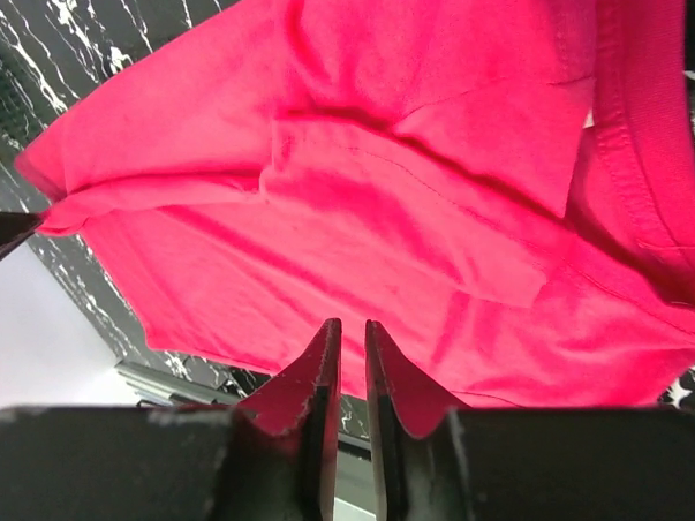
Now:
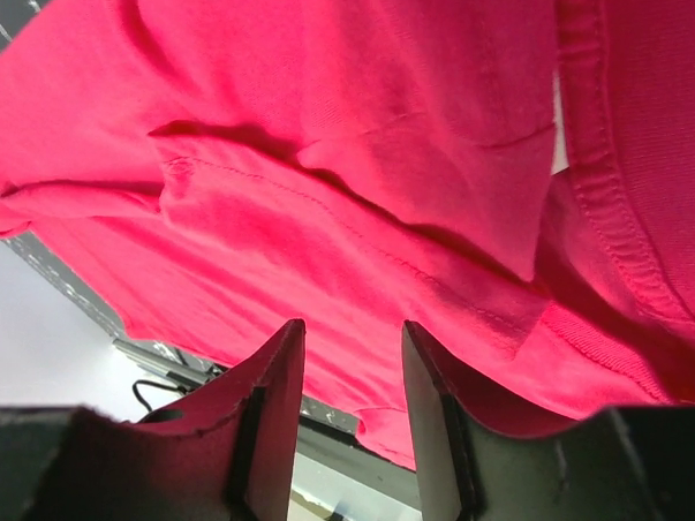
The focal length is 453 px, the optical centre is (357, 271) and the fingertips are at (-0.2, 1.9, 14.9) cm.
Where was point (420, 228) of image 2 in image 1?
[483, 178]
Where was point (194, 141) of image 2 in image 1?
[308, 122]
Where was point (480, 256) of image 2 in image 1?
[526, 198]
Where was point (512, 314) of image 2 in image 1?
[548, 244]
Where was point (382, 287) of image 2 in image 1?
[439, 241]
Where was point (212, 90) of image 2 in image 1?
[338, 76]
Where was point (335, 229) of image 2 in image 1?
[411, 190]
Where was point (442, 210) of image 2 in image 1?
[504, 158]
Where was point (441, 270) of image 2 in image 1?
[496, 212]
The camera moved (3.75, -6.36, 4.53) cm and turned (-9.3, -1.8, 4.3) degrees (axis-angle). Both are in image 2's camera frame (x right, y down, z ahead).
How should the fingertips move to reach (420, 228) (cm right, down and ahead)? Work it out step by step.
In image 1: (483, 178)
Lens distortion: small
Corrected for the turn = (483, 178) rotated by (9.3, 1.8, -4.3) degrees = (495, 86)
Shift in y = 86 - 228 = -142 px
Pixels from centre = 86 - 271 = -185 px
Depth = (focal length · move down - pixels from centre · move ahead) / shift = (453 · (-6.36) - (-185) · 4.53) / (-142) = (-2881.08 - (-838.05)) / (-142) = -2043.03 / (-142) = 14.4 cm
Right of the camera = (x - centre x) · depth / focal length = (420 - 357) · 14.4 / 453 = 2.0 cm
Down from the camera = (y - centre y) · depth / focal length = (228 - 271) · 14.4 / 453 = -1.4 cm
Offset = (right, down, depth) - fingertips = (2.0, -1.4, 14.4) - (-0.2, 1.9, 14.9) = (2.2, -3.3, -0.5) cm
Is that point where the fingertips would close? no
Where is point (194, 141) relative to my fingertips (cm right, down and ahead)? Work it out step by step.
In image 1: (308, 122)
Lens distortion: small
Corrected for the turn = (308, 122) rotated by (9.3, 1.8, -4.3) degrees = (305, 40)
Shift in x = 305 - 194 = 111 px
Pixels from centre = 305 - 357 = -52 px
Depth = (focal length · move right - pixels from centre · move ahead) / shift = (453 · 3.75 - (-52) · 4.53) / 111 = (1698.75 - (-235.56)) / 111 = 1934.31 / 111 = 17.4 cm
Right of the camera = (x - centre x) · depth / focal length = (194 - 357) · 17.4 / 453 = -6.3 cm
Down from the camera = (y - centre y) · depth / focal length = (141 - 271) · 17.4 / 453 = -5.0 cm
Offset = (right, down, depth) - fingertips = (-6.3, -5.0, 17.4) - (-0.2, 1.9, 14.9) = (-6.1, -6.9, 2.5) cm
Is that point where the fingertips would close? no
